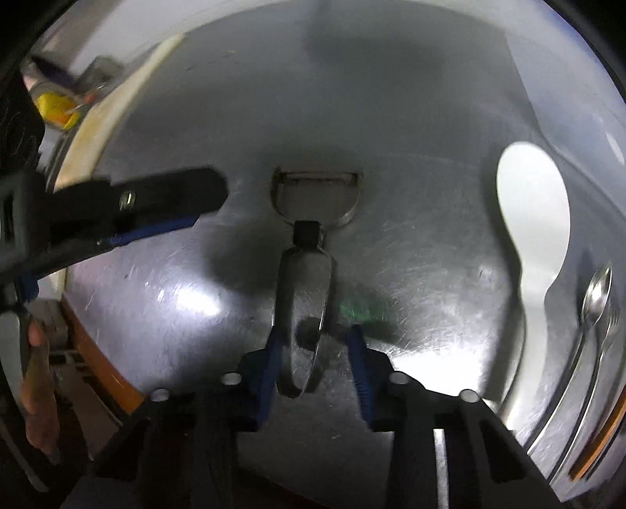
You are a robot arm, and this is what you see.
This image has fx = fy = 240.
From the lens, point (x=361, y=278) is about 144 mm away.
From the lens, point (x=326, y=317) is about 147 mm away.
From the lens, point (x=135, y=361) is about 189 mm away.
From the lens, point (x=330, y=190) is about 152 mm away.
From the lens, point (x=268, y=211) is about 163 mm away.
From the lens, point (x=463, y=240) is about 129 mm away.
